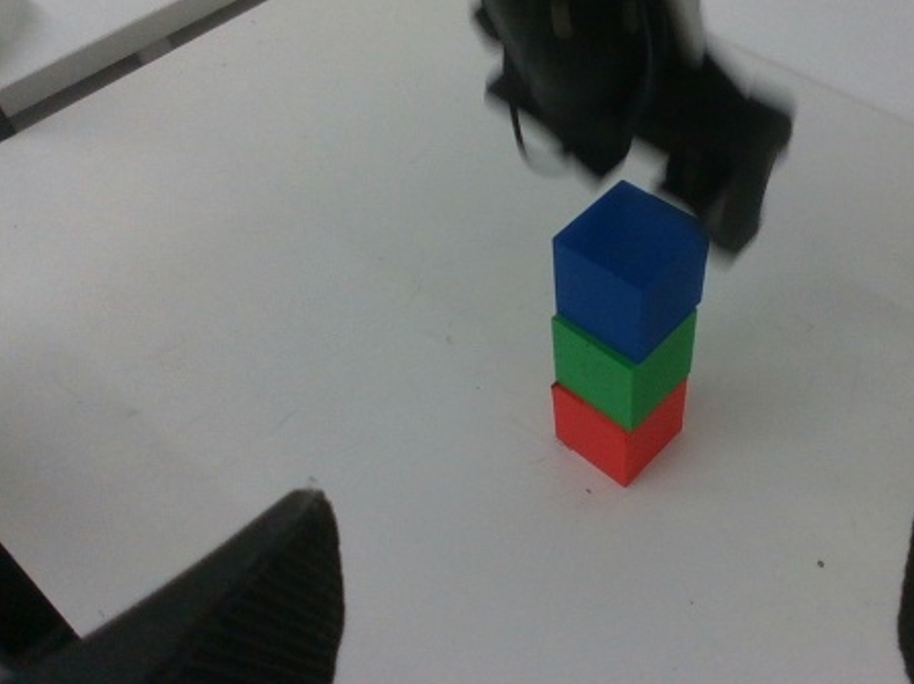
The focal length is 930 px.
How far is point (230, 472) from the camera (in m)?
0.500
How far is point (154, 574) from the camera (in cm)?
46.4
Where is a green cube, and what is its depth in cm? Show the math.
Pixel: (624, 386)
Endpoints: (556, 373), (690, 369)
Apparent size = √((690 - 556)² + (373 - 369)²) = 134 px
True size ≈ 6.6 cm
Depth = focal length × true size / apparent size = 930 × 6.6 / 134 = 45.8 cm
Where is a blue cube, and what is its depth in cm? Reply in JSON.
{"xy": [634, 244], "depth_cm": 38.5}
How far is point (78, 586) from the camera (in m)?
0.461
